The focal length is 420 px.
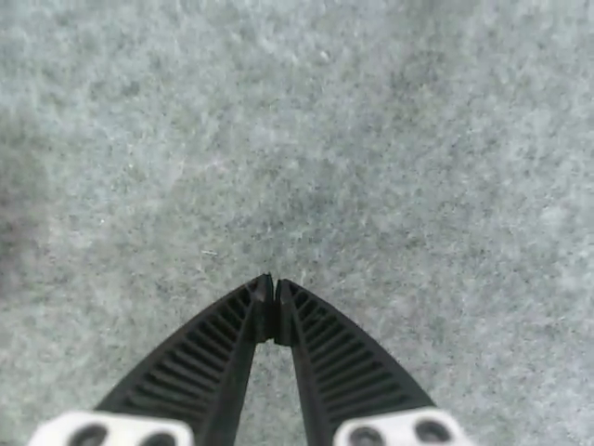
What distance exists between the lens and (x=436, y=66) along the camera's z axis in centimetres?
14.5

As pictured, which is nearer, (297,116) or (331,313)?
(331,313)

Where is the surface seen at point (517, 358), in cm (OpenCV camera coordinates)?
(8.1, 5.1, 15.4)

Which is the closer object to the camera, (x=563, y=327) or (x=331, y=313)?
(x=331, y=313)

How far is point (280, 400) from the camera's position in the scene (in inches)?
5.66

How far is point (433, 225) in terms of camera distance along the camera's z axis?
14.8cm

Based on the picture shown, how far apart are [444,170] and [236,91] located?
76 millimetres

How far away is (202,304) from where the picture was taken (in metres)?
0.141

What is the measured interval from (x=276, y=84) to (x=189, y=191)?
46 millimetres

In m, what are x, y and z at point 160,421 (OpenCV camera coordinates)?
(-0.023, 0.035, 0.074)

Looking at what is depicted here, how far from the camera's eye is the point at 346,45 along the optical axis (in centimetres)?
14.1

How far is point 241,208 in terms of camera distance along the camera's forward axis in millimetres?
141

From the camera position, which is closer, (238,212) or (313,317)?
(313,317)

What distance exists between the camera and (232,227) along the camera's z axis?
0.141 metres

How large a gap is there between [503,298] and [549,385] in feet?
0.124

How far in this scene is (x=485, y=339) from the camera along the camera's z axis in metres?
0.152

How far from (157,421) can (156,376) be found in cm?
1.3

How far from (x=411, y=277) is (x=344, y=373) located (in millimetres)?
67

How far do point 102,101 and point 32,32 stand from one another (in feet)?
0.097

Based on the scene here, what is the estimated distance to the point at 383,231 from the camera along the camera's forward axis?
0.146 meters

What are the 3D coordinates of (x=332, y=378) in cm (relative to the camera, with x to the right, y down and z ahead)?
(0.8, 3.4, 8.9)
